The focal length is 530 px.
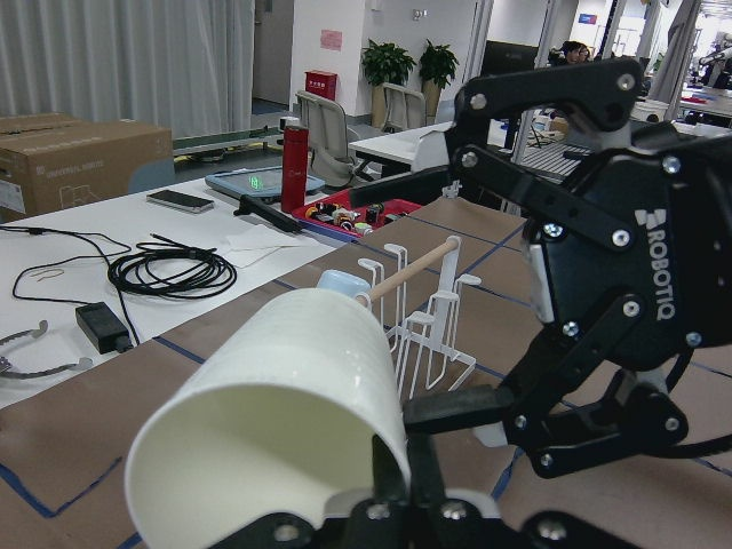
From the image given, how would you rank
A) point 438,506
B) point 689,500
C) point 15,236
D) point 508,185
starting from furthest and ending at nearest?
point 15,236
point 689,500
point 508,185
point 438,506

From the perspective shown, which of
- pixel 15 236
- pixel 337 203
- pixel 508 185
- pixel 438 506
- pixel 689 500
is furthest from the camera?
pixel 337 203

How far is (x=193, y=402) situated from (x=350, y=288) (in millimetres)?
405

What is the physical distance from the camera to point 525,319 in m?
0.89

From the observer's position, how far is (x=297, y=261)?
1.16 meters

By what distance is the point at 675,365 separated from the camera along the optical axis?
0.729ft

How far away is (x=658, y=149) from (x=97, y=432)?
0.57 meters

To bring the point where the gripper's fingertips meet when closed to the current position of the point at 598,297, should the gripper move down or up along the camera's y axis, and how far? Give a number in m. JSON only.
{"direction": "up", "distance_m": 0.050}

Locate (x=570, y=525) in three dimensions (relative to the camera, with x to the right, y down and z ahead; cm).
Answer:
(4.0, 4.9, 10.5)

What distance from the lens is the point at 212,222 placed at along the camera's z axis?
4.260 feet

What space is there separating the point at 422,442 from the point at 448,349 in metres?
0.61

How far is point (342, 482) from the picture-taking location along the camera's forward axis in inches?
7.06

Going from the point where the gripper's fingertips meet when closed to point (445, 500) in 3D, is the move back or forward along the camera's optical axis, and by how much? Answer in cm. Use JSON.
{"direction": "back", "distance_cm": 4.1}

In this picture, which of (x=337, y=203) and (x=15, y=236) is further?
(x=337, y=203)

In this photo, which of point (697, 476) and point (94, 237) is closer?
point (697, 476)

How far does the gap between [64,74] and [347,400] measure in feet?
12.94

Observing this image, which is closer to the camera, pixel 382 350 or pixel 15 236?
pixel 382 350

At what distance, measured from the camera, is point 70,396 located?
0.60 m

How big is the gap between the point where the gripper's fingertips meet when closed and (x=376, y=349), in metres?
0.04

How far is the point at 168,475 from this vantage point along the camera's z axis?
157mm

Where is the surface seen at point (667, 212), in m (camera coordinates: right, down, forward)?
(0.105, -0.023, 0.186)

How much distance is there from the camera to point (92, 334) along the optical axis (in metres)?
0.80

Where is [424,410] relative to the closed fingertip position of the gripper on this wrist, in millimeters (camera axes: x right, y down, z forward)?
(11, -3, 57)

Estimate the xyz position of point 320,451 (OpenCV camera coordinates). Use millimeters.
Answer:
(-17, 62, 189)

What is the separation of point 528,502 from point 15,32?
3.69m

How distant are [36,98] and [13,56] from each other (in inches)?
10.21

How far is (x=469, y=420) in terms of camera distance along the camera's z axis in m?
0.21
